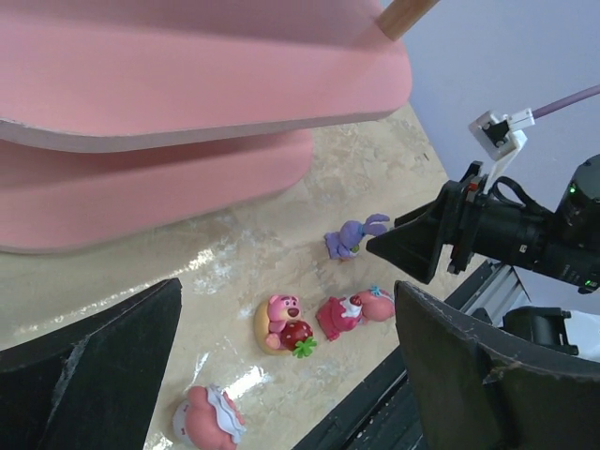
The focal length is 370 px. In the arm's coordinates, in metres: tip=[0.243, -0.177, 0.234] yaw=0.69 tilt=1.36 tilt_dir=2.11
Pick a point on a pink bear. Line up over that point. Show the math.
Pink bear: at (281, 324)
Spot straight below the gripper: (146, 354)
Offset right in the image ≈ 0.114 m
Offset up in the image ≈ 0.033 m
Image right, in the arm's axes = (cos(yaw), sin(yaw)) = (cos(0.69), sin(0.69)) = (0.771, 0.637)
Image up, in the arm's axes = (-sin(yaw), cos(yaw)) = (-0.637, 0.771)
Move = offset right * image right + offset up * image up = 0.114 * (0.771, 0.637) + 0.033 * (-0.637, 0.771) = (0.067, 0.098) m
New position = tip + move = (0.243, -0.177) + (0.067, 0.098) = (0.310, -0.079) m
Length of the move = sqrt(0.067^2 + 0.098^2) = 0.119 m
Lined up before moving (within 0.02 m)? 0.119 >= 0.02, so no
